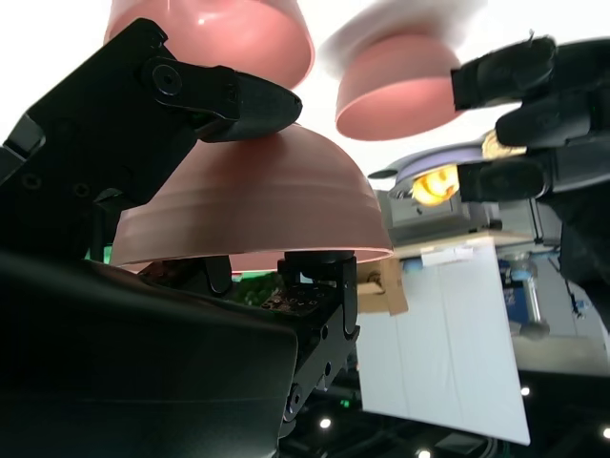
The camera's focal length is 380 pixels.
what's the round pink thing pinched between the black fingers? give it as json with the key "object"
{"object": "bowl"}
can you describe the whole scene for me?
a black robot gripper is holding a pink bowl, with two more pink bowls on a white surface nearby. the view looks upside down, with a second black gripper or robotic hand on the right and something glowing yellow near it. the background has a large white panel, some cardboard and a dark area with bright lights.
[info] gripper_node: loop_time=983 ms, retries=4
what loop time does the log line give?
the loop time is 983 ms.
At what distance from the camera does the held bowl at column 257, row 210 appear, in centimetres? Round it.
Roughly 11 cm from the viewpoint.
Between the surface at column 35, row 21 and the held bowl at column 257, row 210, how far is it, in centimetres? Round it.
They're about 26 cm apart.
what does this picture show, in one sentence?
a black robotic gripper grasping a pink bowl near other pink bowls on a white surface, in a cluttered indoor space.
